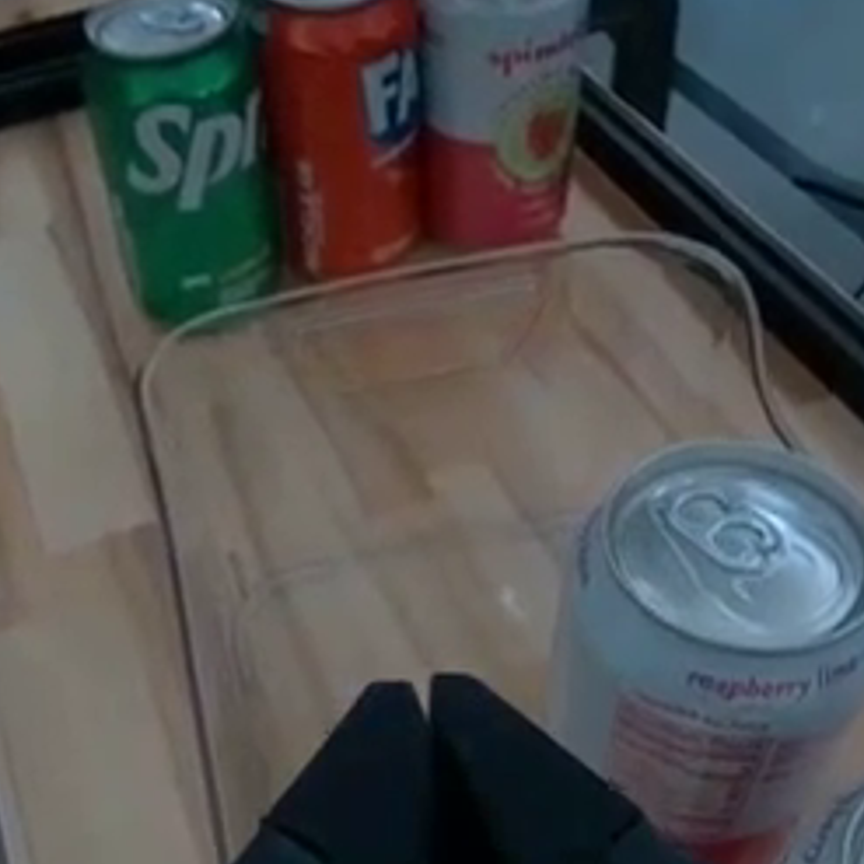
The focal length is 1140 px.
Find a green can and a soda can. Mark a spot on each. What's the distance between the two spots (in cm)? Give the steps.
Green can: at (169, 64), depth ≈ 39.1 cm
Soda can: at (337, 1), depth ≈ 40.6 cm
Offset across the image ≈ 6.5 cm
Depth offset = 40.6 - 39.1 = 1.5 cm
Total distance = √(offset across the image² + depth offset²) = √(6.5² + 1.5²) = 6.7 cm
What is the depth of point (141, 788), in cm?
34.1
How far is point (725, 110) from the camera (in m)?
2.068
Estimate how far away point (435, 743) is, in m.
0.089
